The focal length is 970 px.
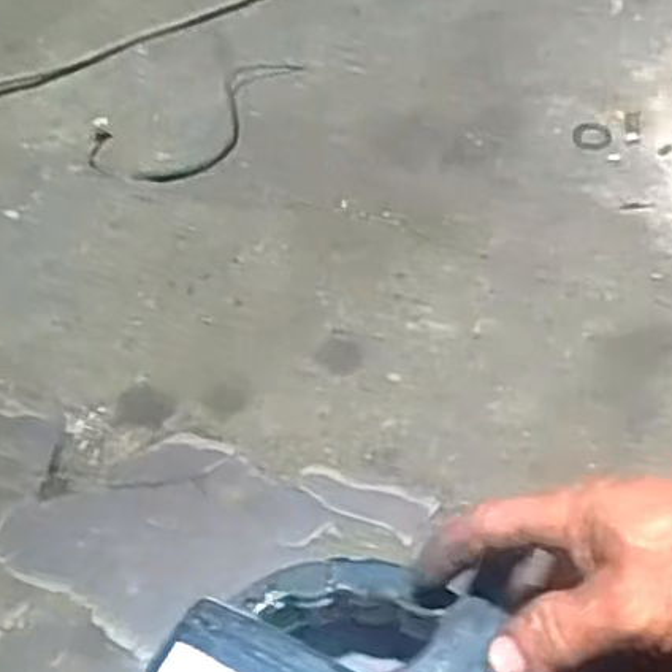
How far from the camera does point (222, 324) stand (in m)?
0.632

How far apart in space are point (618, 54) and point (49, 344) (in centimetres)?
51.2

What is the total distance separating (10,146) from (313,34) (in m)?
0.279

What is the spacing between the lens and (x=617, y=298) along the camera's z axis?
63.8 cm

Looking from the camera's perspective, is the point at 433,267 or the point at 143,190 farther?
the point at 143,190

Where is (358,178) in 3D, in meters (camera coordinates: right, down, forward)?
(0.018, -0.120, 0.748)

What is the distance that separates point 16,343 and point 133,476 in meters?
0.142

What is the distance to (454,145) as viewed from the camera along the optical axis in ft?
2.512

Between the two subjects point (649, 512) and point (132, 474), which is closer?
point (649, 512)

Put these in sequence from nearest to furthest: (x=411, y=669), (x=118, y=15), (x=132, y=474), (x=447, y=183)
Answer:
(x=411, y=669) < (x=132, y=474) < (x=447, y=183) < (x=118, y=15)

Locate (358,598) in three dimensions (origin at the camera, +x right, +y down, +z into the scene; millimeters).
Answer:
(10, 114, 421)

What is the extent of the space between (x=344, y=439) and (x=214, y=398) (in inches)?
3.40

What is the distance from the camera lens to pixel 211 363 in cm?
60.7

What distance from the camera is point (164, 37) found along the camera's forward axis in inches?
34.98

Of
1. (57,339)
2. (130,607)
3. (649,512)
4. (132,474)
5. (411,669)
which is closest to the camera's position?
(649,512)

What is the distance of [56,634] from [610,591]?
0.968ft

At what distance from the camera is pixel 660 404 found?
567 millimetres

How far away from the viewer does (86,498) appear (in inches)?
21.33

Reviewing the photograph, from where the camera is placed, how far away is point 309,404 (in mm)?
576

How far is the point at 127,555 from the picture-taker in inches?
20.34

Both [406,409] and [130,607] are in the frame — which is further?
[406,409]

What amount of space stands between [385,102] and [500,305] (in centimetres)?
24.9

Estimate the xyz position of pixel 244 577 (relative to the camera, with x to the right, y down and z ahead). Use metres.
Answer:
(-0.047, 0.125, 0.498)
